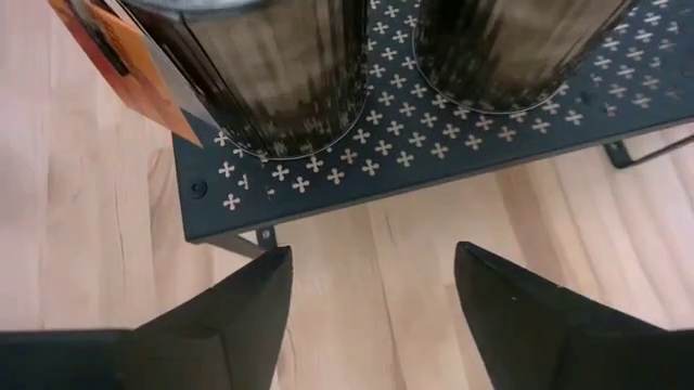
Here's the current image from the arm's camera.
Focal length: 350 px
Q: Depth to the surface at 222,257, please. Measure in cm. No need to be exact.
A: About 29 centimeters from the camera.
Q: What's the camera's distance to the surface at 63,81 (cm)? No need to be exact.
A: The camera is 34 centimeters from the surface at 63,81.
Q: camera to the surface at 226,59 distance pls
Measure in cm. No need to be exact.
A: 10 centimeters, roughly.
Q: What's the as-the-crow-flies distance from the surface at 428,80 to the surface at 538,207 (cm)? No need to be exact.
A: The distance is about 18 centimeters.
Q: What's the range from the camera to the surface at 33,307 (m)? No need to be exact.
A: 0.29 meters, roughly.
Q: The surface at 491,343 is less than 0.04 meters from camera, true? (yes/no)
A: no
